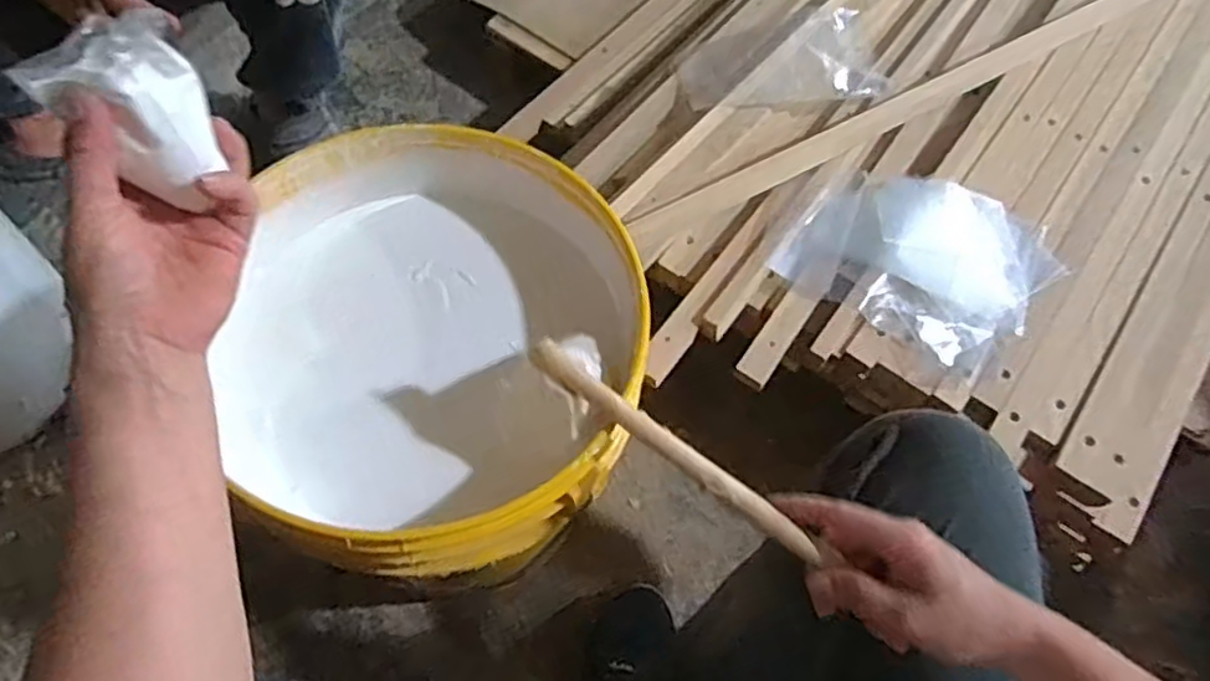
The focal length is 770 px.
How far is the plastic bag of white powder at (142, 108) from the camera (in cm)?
34.8
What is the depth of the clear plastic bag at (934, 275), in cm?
74.7
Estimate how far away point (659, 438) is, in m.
0.470
